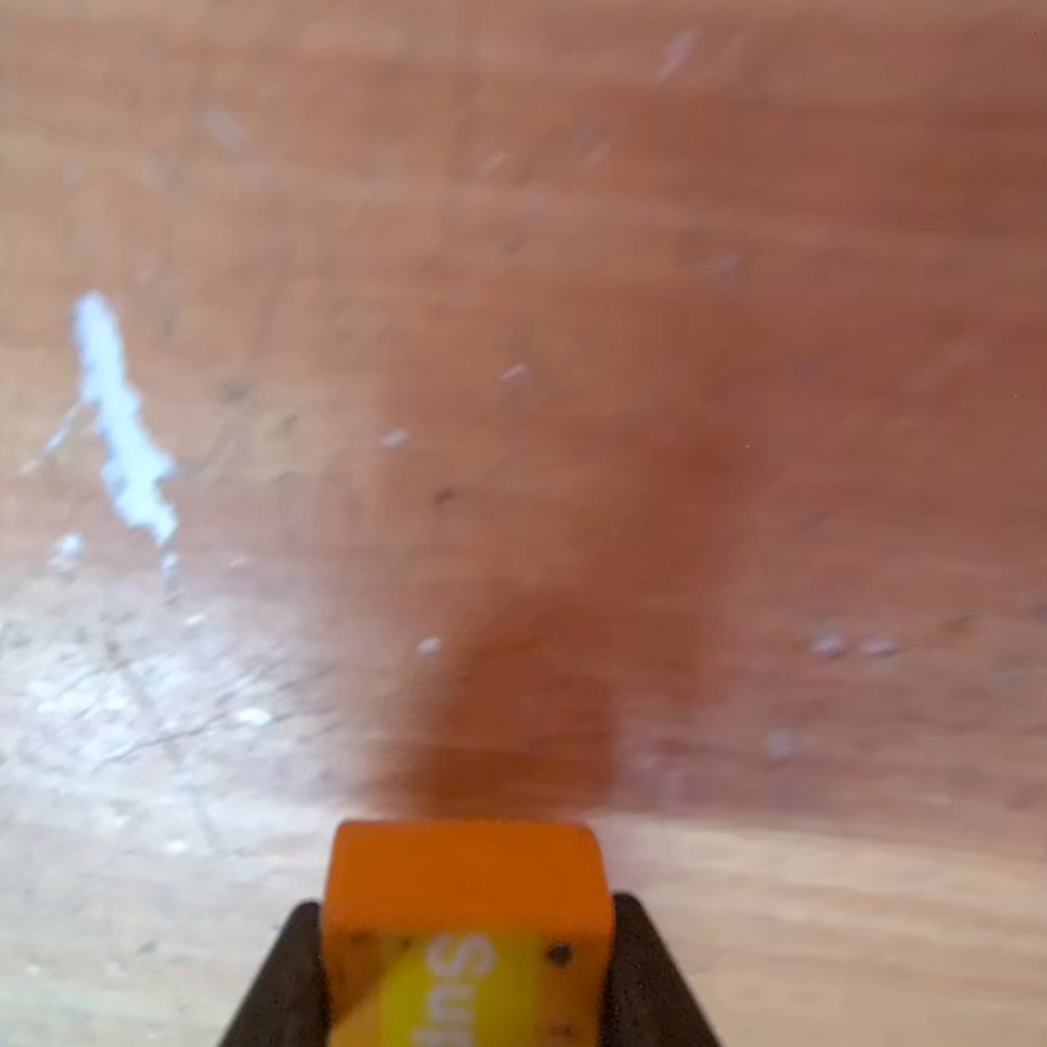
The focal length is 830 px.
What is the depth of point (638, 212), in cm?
9.5
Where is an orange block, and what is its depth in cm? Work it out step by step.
Pixel: (464, 909)
Opposite edges: (331, 1024), (598, 1024)
Size in pixels = 598 − 331 = 267 px
Actual size ≈ 2.6 cm
Distance from the camera = focal length × actual size ÷ size in pixels = 830 × 2.6 ÷ 267 = 8.1 cm
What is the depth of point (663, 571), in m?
0.105
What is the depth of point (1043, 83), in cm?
9.1
